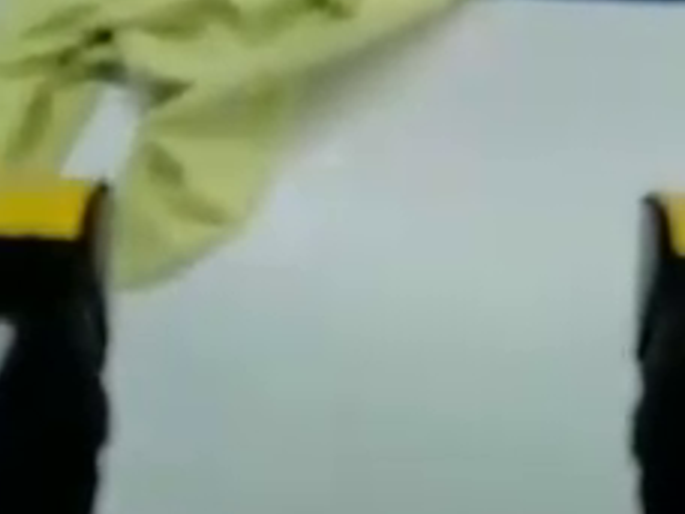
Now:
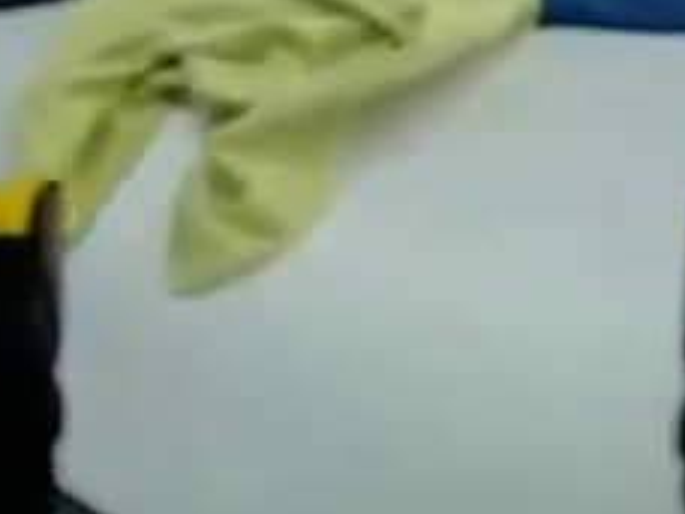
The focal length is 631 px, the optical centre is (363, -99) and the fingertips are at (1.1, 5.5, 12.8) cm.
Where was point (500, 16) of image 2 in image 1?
out of view
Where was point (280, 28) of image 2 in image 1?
out of view
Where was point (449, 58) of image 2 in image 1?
[393, 28]
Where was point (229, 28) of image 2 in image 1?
out of view
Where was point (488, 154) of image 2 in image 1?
[436, 129]
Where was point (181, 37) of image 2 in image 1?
[116, 9]
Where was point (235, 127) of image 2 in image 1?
[174, 107]
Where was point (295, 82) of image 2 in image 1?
[235, 57]
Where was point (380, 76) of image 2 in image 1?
[322, 49]
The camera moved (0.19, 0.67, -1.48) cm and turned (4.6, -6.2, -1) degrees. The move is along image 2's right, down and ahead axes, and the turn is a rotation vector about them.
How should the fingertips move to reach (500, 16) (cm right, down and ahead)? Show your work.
In image 1: out of view, so can't triangulate
Estimated depth ≈ 31.6 cm
Right of the camera ≈ 7.0 cm
Down from the camera ≈ 5.9 cm
From the fingertips = (right, down, depth) − fingertips = (7.0, 5.9, 31.6) − (1.1, 5.5, 12.8) = (5.9, 0.4, 18.8) cm
Would the fingertips close on that exact spot? no
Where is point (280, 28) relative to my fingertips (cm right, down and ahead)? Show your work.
In image 1: out of view, so can't triangulate
Estimated depth ≈ 34.0 cm
Right of the camera ≈ -4.6 cm
Down from the camera ≈ 7.0 cm
From the fingertips = (right, down, depth) − fingertips = (-4.6, 7.0, 34.0) − (1.1, 5.5, 12.8) = (-5.7, 1.5, 21.2) cm
Would the fingertips close on that exact spot? no
